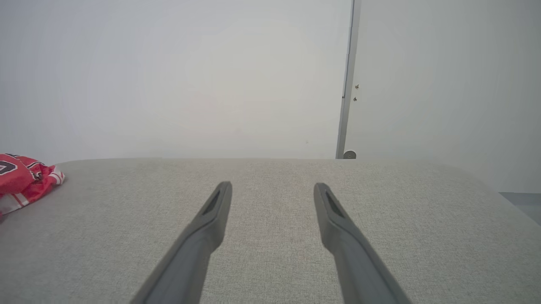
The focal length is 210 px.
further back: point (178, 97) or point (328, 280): Point (178, 97).
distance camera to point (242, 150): 71.8 cm.
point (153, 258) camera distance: 24.7 cm.
